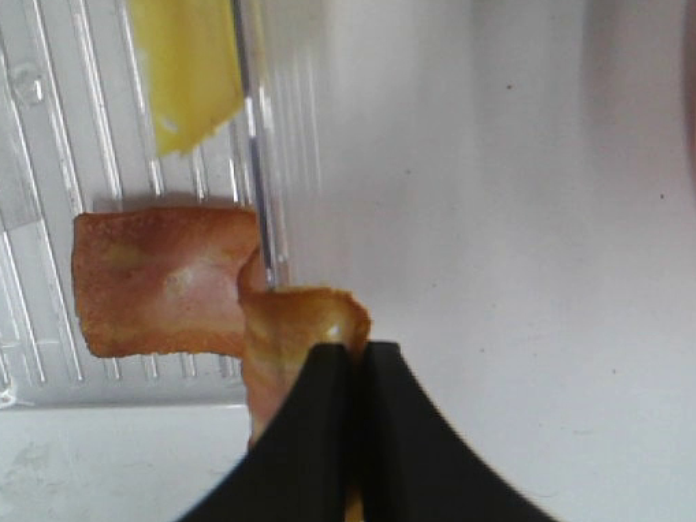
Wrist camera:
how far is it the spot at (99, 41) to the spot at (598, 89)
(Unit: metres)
Estimated: 0.12 m.
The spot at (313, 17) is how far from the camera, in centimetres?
15 cm, roughly.
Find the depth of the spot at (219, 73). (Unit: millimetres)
95 mm from the camera.
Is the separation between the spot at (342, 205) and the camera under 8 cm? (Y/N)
N
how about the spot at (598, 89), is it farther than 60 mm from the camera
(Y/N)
Y
